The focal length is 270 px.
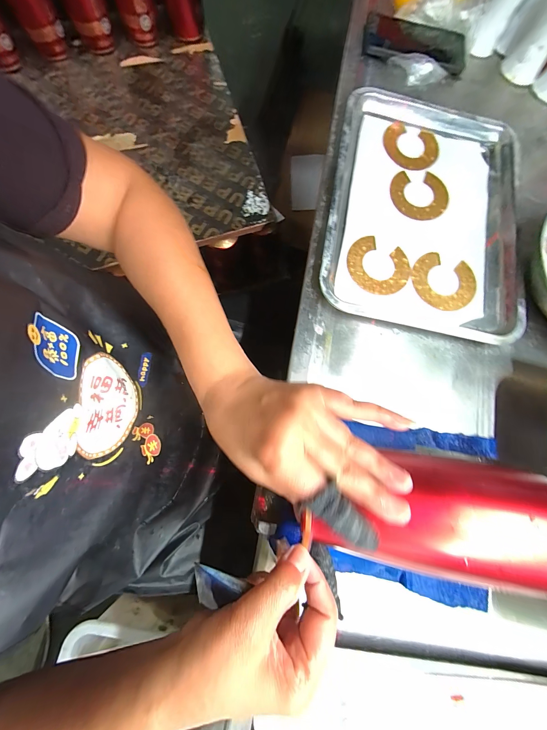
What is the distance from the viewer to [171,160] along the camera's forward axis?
0.539 metres

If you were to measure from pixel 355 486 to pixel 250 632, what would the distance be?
0.349ft

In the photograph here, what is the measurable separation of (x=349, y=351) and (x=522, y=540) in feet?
0.693

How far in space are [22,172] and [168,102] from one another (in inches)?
23.02

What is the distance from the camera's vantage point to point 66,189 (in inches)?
7.71

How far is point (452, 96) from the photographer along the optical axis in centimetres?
44.4

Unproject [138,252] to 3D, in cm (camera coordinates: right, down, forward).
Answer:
(-11.5, -9.6, 23.4)

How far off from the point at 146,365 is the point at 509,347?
0.439 metres

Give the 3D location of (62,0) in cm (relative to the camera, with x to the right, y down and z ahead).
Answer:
(-40.6, -70.1, 52.9)

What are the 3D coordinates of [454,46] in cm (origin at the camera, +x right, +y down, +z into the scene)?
(30.6, -53.8, 46.3)

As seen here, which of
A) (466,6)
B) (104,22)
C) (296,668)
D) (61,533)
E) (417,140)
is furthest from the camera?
(104,22)

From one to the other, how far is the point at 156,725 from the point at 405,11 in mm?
878

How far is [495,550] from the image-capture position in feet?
0.587

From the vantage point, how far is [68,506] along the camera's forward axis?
0.200m

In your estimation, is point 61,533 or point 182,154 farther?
point 182,154

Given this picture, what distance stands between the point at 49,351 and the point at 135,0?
0.817 m

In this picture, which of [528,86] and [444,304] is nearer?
[444,304]

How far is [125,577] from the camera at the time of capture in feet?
0.956

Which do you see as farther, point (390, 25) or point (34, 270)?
point (390, 25)

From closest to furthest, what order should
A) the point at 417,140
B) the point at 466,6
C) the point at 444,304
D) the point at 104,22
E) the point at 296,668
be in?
1. the point at 296,668
2. the point at 444,304
3. the point at 417,140
4. the point at 466,6
5. the point at 104,22

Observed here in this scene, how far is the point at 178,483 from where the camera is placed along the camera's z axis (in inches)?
13.50

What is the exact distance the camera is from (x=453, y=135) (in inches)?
16.12

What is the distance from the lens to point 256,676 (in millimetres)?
165
